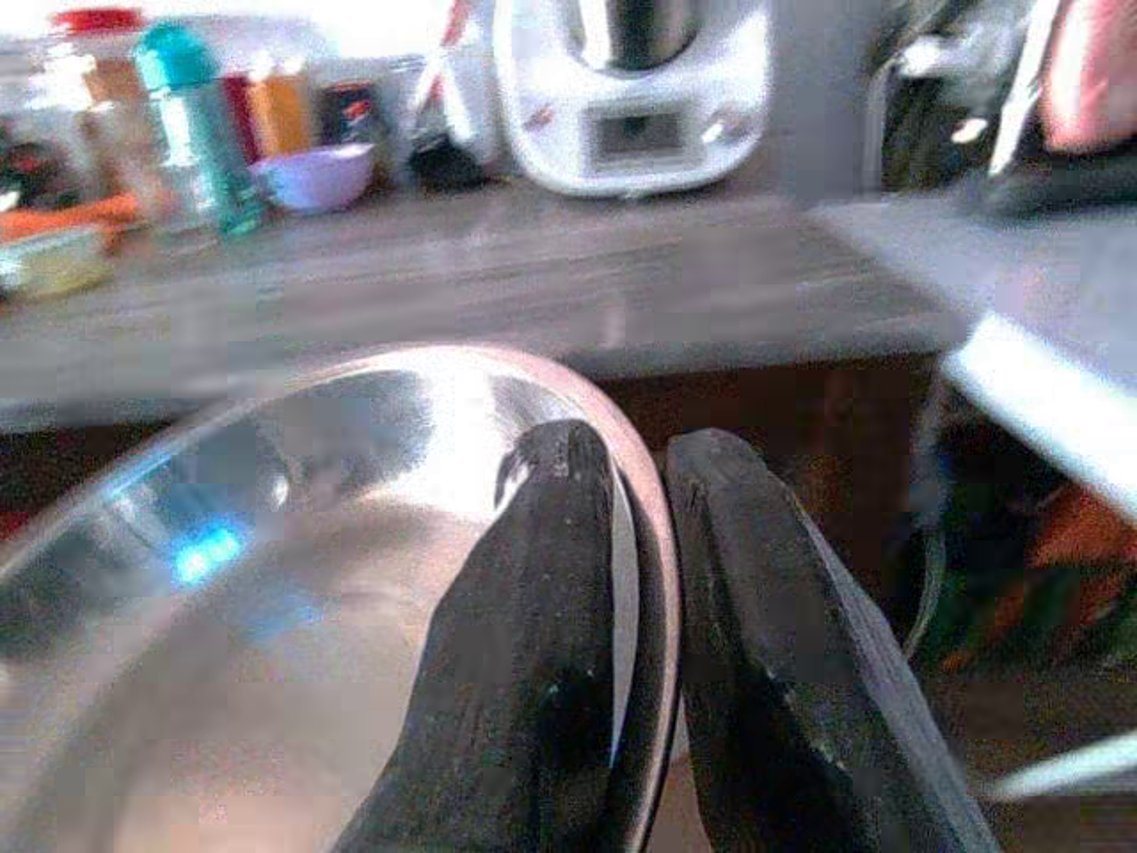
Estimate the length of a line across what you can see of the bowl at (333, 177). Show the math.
Actual span: about 12.3 cm
Opposite edges: (266, 190), (373, 170)
Span in pixels = sqrt((373 - 266)^2 + (190 - 170)^2) = 109 px
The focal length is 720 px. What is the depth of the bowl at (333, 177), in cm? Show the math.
Distance from the camera = focal length * actual span / span in pixels = 720 * 12.3 / 109 = 81.2 cm
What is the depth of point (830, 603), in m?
0.07
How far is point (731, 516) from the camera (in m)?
0.08
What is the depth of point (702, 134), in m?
0.72
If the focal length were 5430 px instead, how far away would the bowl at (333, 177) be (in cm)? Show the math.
Distance from the camera = focal length * actual span / span in pixels = 5430 * 12.3 / 109 = 612.7 cm
